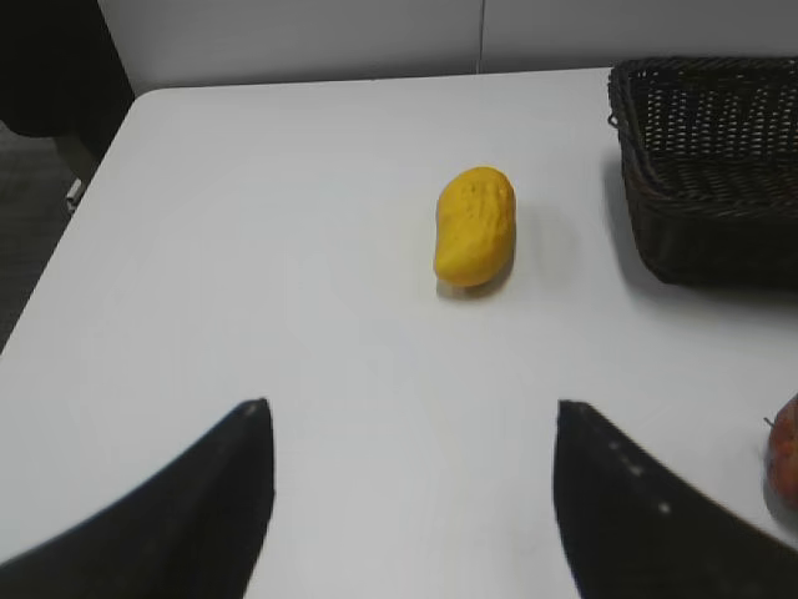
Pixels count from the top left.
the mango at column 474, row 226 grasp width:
0.058 m
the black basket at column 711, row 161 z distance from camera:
0.536 m
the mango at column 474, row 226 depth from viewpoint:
0.442 m
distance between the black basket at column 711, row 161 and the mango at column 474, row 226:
0.245 m
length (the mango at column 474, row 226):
0.100 m
